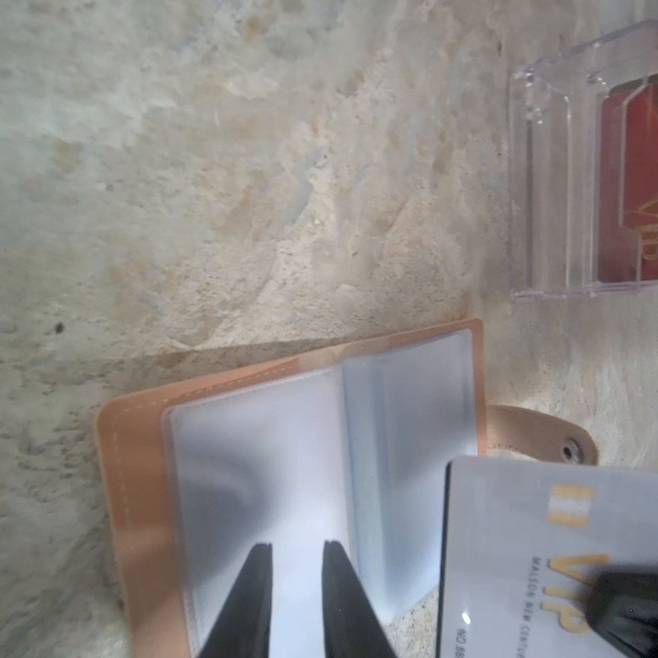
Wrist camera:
<question>How far do the fingertips need to slide left or right to match up with the white card seen at (x=574, y=513)? Measure in centimeters. Tell me briefly.</question>
<answer>Approximately 8.2 cm to the right.</answer>
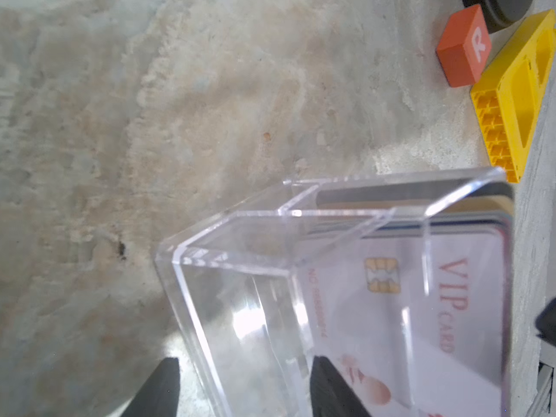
<question>How far do the fingertips need to slide left or right to match up with the orange tile? Measure in centimeters. Tell me briefly.</question>
<answer>Approximately 13.4 cm to the right.</answer>
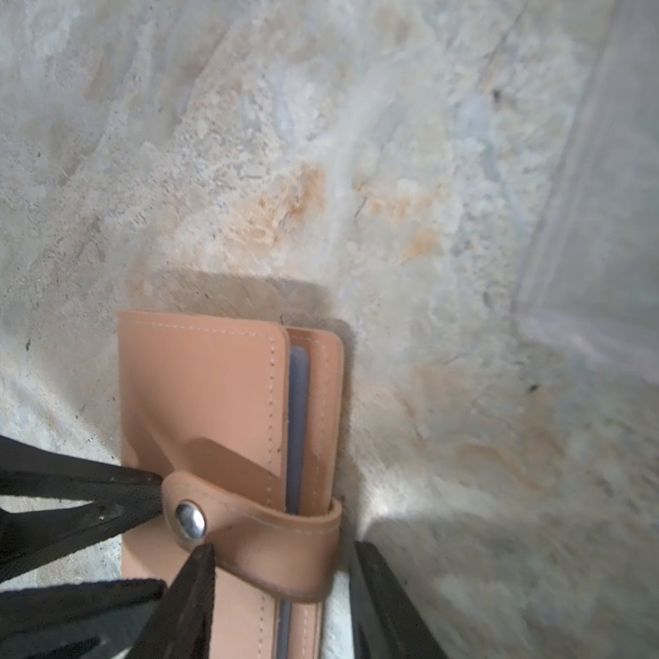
<question>How far do the fingertips need to slide left or right to match up with the lilac card seen at (x=297, y=400)? Measure in centimeters. Tell me briefly.</question>
<answer>Approximately 0.5 cm to the right.</answer>
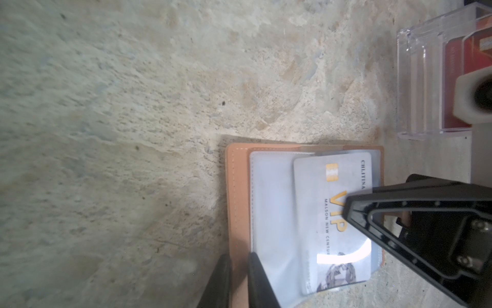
<question>How far do the fingertips need to slide left or right to match up with the VIP card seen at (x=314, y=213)? Measure in centimeters. Tell me briefly.</question>
<answer>Approximately 5.3 cm to the right.</answer>
